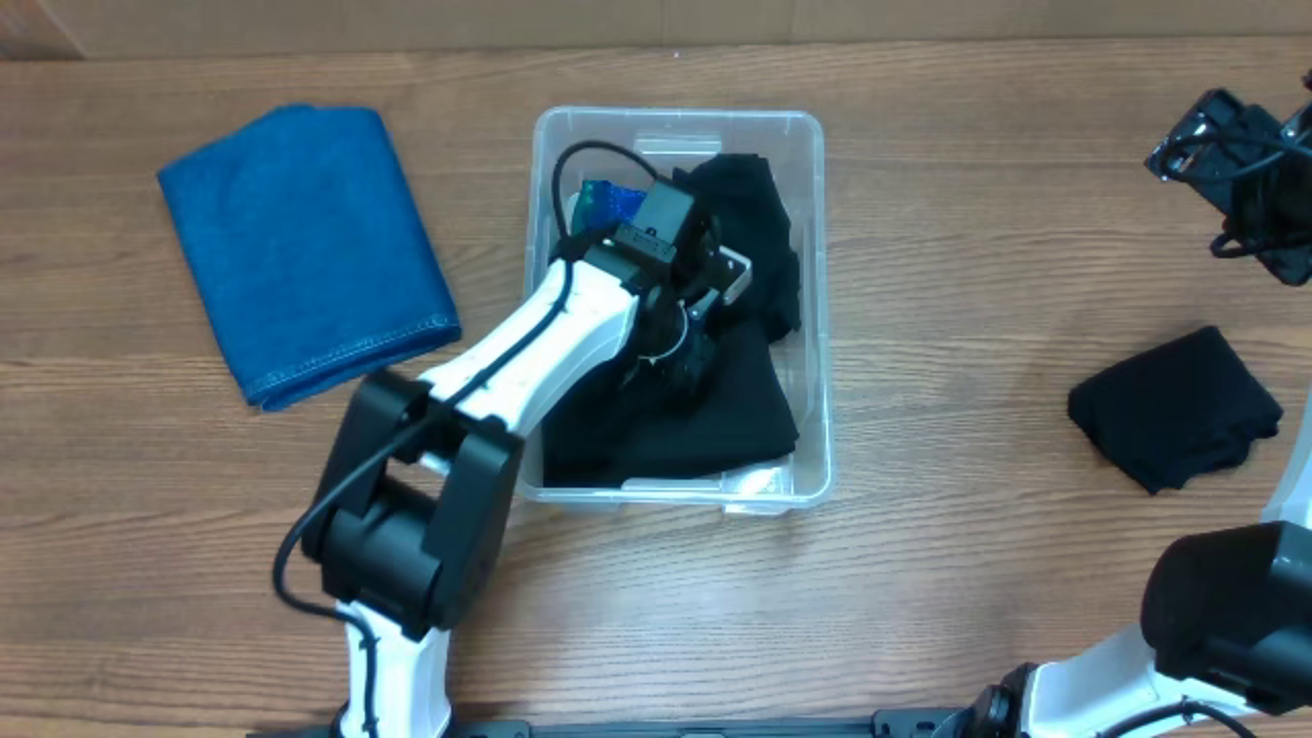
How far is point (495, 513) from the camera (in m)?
0.49
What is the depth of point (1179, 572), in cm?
49.0
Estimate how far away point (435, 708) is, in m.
0.66
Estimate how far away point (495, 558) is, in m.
0.54
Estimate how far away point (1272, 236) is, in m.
0.64
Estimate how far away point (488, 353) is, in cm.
53.5
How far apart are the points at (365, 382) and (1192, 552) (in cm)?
43.8
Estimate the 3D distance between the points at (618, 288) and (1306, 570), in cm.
40.1
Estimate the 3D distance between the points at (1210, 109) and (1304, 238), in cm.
10.8
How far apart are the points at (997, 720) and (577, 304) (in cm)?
44.3
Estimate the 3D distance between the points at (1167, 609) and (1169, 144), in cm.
34.4
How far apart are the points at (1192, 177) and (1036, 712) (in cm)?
38.5
